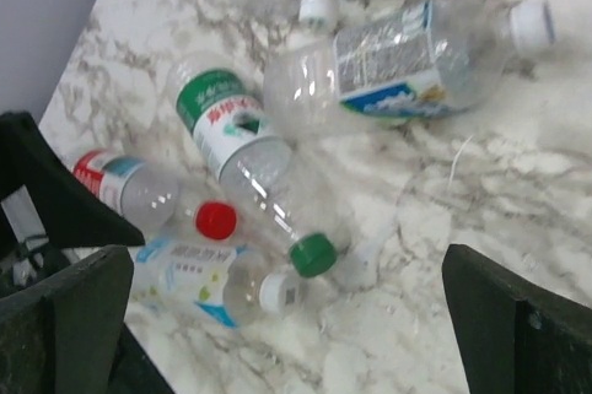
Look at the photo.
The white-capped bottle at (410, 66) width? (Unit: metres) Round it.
0.07 m
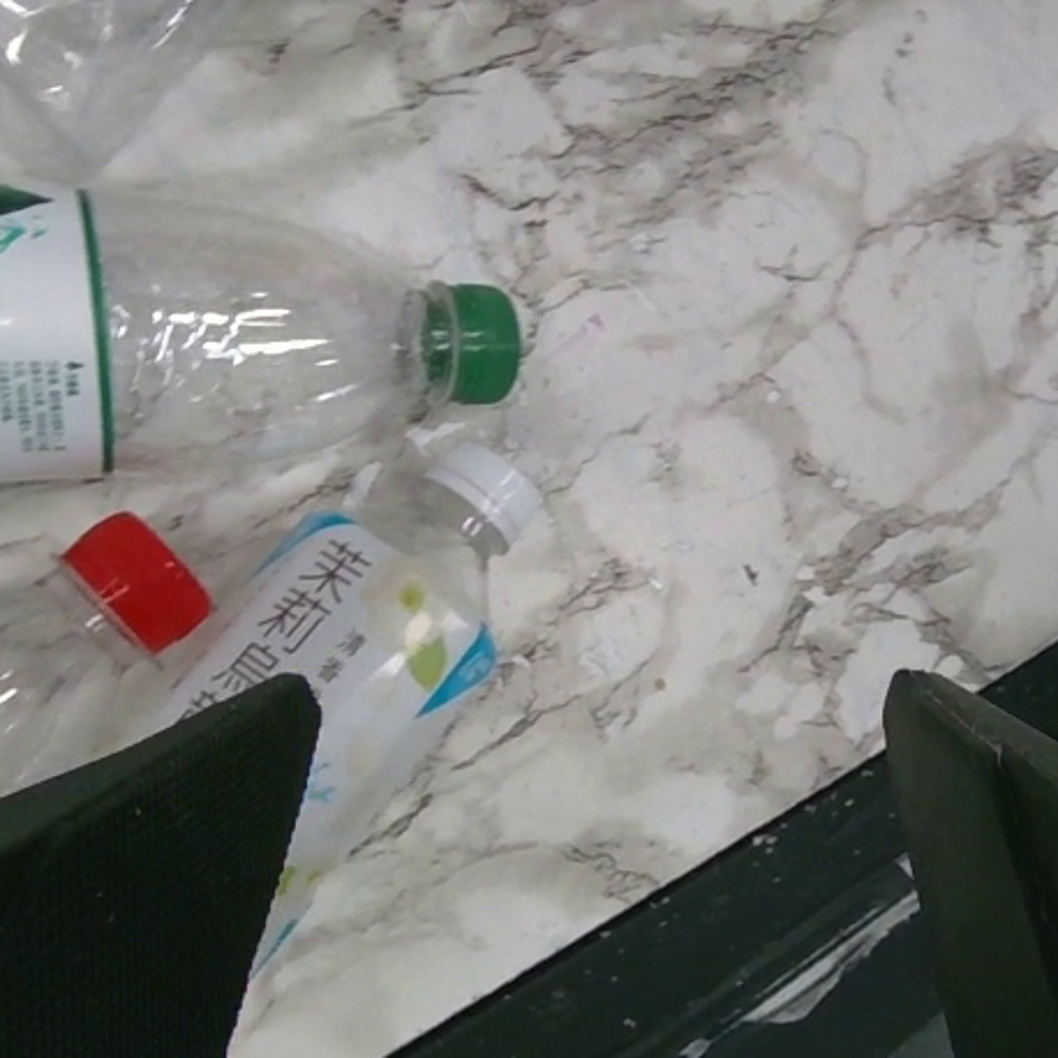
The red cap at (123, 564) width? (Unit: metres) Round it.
0.02 m
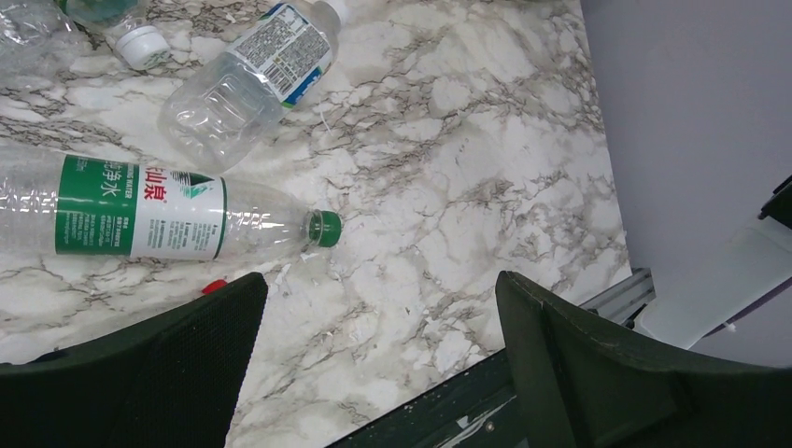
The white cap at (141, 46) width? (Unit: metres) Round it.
0.03 m
